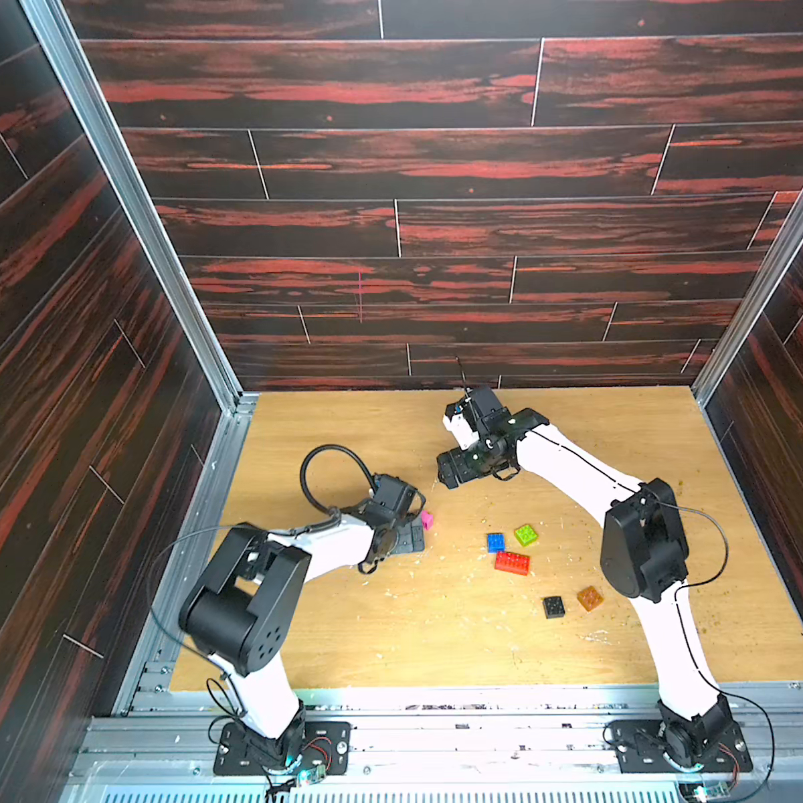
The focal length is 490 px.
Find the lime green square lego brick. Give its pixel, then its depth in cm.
(524, 534), 96.9 cm
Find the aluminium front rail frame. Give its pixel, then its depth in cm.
(410, 743), 76.6 cm
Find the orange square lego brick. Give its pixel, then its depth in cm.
(588, 597), 89.0 cm
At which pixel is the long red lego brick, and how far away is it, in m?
(510, 562), 0.933 m
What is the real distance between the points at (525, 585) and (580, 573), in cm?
11.0
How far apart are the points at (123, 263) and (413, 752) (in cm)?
95.5
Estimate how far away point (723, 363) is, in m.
1.145
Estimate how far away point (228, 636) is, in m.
0.473
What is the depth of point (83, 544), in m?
0.761
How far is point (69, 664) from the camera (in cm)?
73.5
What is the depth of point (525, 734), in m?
0.776
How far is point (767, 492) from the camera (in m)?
1.014
